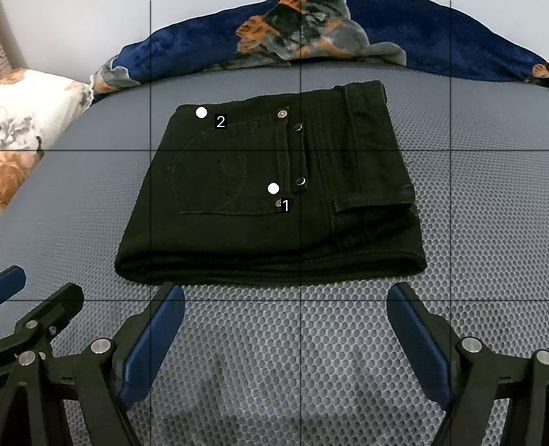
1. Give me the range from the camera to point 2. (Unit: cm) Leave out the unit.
31.2
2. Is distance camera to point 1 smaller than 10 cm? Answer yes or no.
No.
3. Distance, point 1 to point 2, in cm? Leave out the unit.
15.2
